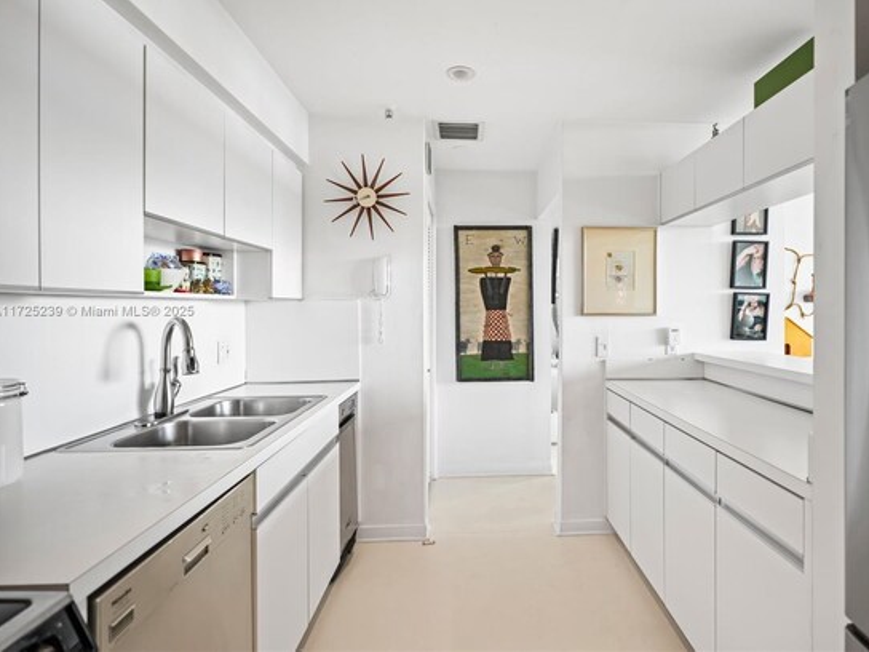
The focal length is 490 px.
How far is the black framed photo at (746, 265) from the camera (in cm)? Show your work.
Edge pixels: (749, 240), (749, 289)
Real size ≈ 29.8 cm
Size in pixels = 289 - 240 = 49 px
Depth = focal length * real size / size in pixels = 490 * 29.8 / 49 = 298.0 cm
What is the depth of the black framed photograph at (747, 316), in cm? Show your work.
Edge pixels: (749, 292), (749, 340)
Real size ≈ 29.2 cm
Size in pixels = 340 - 292 = 48 px
Depth = focal length * real size / size in pixels = 490 * 29.2 / 48 = 298.1 cm
